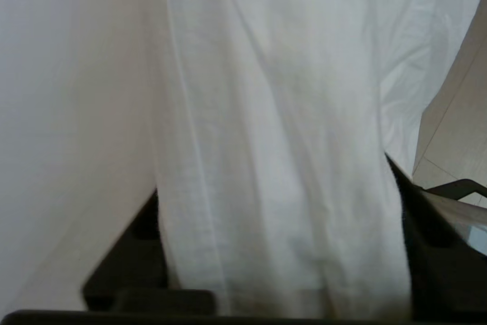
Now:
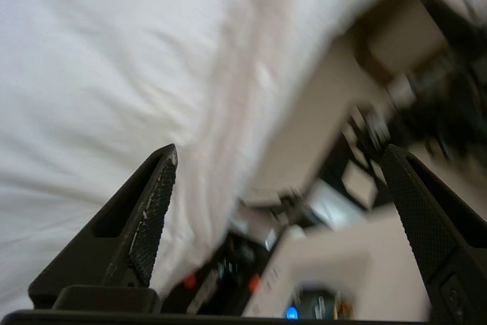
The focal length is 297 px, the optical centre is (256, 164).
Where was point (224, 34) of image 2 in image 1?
out of view
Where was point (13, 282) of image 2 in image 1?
out of view
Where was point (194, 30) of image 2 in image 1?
out of view
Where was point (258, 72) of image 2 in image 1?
out of view
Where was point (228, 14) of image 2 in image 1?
out of view
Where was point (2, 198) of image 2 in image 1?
out of view
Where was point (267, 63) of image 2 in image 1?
out of view
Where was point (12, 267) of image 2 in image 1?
out of view
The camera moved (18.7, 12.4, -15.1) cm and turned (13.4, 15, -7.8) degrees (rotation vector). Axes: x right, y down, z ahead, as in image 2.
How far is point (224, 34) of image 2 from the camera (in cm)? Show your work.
Match in image 1: out of view, so can't triangulate
Depth by eye ≈ 45.2 cm
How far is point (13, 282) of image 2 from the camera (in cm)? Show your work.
Match in image 1: out of view, so can't triangulate
Depth by eye ≈ 30.9 cm
